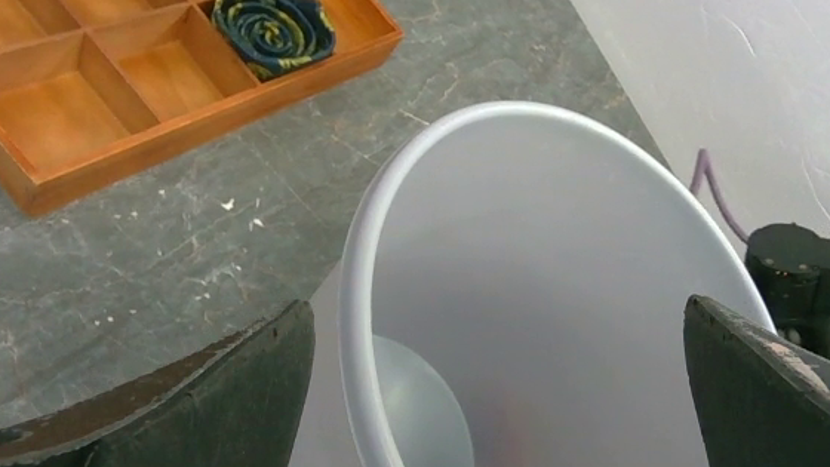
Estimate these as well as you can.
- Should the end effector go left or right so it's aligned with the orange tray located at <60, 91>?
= left
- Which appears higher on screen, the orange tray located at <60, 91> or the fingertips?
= the orange tray located at <60, 91>
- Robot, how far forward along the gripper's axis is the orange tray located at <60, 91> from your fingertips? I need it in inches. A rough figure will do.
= 11
